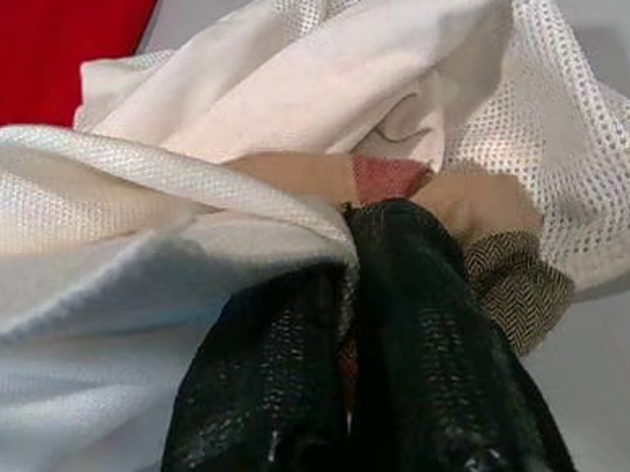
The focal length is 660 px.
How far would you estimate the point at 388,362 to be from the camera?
0.219 feet

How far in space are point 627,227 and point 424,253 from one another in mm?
112

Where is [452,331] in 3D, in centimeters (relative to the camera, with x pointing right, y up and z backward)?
(1.3, -0.9, -6.6)

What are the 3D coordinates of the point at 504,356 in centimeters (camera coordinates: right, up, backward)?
(1.8, -1.2, -6.6)

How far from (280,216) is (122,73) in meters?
0.293

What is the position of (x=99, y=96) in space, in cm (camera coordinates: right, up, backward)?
(-11.4, 7.4, -33.3)

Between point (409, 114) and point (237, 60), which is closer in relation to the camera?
point (409, 114)

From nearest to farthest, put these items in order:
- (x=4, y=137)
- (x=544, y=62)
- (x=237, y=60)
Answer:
(x=4, y=137) → (x=544, y=62) → (x=237, y=60)

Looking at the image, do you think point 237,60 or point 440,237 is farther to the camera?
point 237,60

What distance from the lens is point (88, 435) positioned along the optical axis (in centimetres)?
11.7

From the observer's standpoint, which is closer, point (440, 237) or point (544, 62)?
point (440, 237)

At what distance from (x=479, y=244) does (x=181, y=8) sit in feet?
1.207

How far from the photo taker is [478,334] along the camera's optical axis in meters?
0.067

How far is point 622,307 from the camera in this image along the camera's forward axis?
0.168m

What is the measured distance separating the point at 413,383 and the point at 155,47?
1.313 ft

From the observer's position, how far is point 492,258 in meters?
0.141

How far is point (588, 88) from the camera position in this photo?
0.170 meters

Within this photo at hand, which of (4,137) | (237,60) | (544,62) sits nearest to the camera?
(4,137)

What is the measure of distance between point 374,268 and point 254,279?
0.54 inches

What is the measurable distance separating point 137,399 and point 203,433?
49 mm

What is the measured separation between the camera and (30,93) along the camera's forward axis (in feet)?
1.346

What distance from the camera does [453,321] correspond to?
67 millimetres

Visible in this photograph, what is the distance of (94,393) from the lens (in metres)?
0.107
